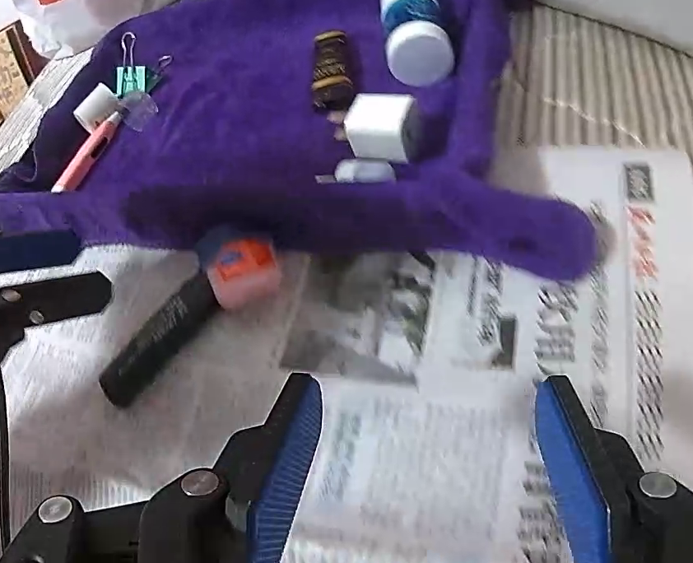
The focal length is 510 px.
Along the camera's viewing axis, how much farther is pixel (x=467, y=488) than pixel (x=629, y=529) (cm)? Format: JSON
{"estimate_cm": 9.9}

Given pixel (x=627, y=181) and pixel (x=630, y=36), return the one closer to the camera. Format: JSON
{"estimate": "pixel (x=627, y=181)"}

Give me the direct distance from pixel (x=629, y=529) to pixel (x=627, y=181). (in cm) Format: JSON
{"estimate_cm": 17.7}

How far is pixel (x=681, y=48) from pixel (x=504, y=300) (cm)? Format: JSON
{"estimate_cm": 20.0}

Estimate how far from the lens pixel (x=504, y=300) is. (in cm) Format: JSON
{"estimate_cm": 19.6}

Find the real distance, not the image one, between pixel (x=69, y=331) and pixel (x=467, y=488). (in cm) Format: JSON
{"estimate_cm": 23.1}

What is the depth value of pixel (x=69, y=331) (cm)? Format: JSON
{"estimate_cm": 26.4}

